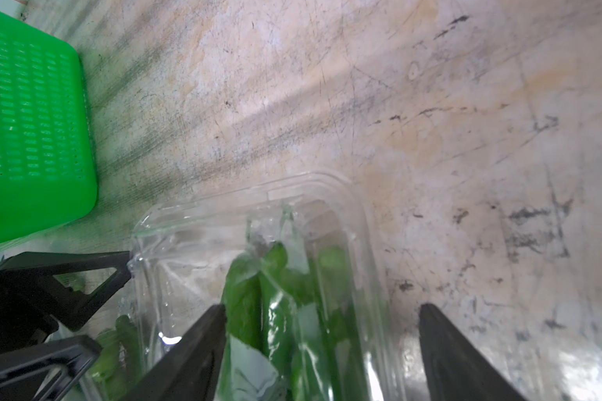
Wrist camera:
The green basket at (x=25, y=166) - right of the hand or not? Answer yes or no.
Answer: no
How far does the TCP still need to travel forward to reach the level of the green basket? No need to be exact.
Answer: around 161 millimetres
